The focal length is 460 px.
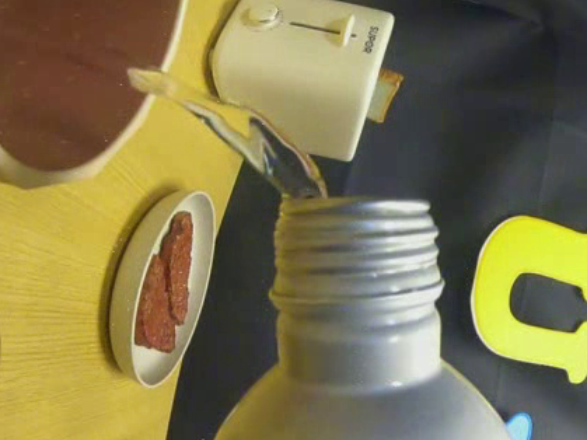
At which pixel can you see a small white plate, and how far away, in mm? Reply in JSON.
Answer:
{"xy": [163, 285], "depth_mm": 415}

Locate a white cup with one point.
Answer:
(16, 31)

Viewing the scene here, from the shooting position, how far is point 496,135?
0.838 metres

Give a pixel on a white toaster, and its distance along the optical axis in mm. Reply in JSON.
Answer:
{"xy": [303, 70], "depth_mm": 401}

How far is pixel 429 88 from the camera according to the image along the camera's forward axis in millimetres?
859

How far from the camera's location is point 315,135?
0.504 m

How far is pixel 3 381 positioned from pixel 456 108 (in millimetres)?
879

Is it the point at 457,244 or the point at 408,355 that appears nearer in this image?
the point at 408,355

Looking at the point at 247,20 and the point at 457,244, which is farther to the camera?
the point at 457,244

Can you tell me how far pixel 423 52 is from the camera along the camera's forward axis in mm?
884

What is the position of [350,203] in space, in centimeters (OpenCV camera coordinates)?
(1.0, -0.3, 7.8)

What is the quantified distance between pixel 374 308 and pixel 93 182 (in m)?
0.262

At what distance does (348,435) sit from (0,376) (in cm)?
22.0

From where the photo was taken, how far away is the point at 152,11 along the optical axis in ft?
0.356

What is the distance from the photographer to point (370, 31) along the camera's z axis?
402 mm

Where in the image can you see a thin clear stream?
(226, 129)

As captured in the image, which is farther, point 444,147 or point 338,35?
point 444,147

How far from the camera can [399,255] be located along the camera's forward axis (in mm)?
76

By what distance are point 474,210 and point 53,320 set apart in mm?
722

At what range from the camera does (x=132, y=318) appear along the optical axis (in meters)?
0.321

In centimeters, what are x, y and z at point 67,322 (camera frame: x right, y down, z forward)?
(-15.3, 7.2, 27.4)
